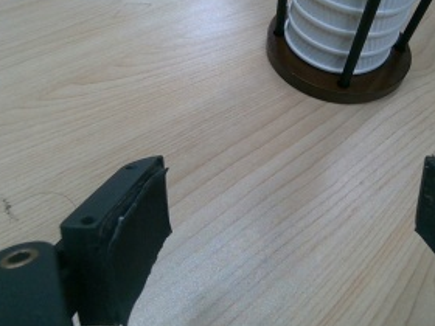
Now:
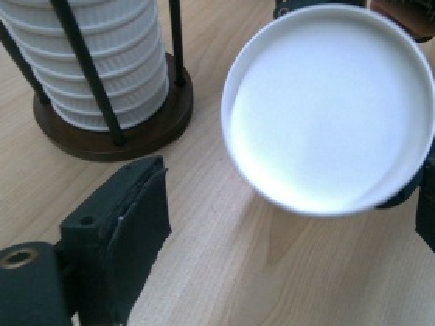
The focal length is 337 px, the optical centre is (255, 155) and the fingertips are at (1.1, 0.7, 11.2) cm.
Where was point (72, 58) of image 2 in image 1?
out of view
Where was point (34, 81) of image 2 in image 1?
out of view
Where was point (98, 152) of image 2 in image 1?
[322, 87]
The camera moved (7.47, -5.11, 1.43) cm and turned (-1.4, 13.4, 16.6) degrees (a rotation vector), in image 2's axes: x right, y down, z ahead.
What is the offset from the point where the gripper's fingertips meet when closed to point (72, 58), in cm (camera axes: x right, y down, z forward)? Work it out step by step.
In image 1: out of view, so can't triangulate
Estimated depth: about 16.5 cm
Right of the camera = (x - centre x) * depth / focal length = (72 - 255) * 16.5 / 337 = -9.0 cm
Down from the camera = (y - centre y) * depth / focal length = (58 - 155) * 16.5 / 337 = -4.7 cm
Offset = (right, down, depth) - fingertips = (-9.0, -4.7, 16.5) - (1.1, 0.7, 11.2) = (-10.1, -5.4, 5.3) cm
Between the fingers? no
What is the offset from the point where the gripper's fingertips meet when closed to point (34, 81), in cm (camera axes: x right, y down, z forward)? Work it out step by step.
In image 1: out of view, so can't triangulate
Estimated depth: about 20.9 cm
Right of the camera = (x - centre x) * depth / focal length = (34 - 255) * 20.9 / 337 = -13.7 cm
Down from the camera = (y - centre y) * depth / focal length = (81 - 155) * 20.9 / 337 = -4.6 cm
Offset = (right, down, depth) - fingertips = (-13.7, -4.6, 20.9) - (1.1, 0.7, 11.2) = (-14.8, -5.3, 9.7) cm
Between the fingers? no
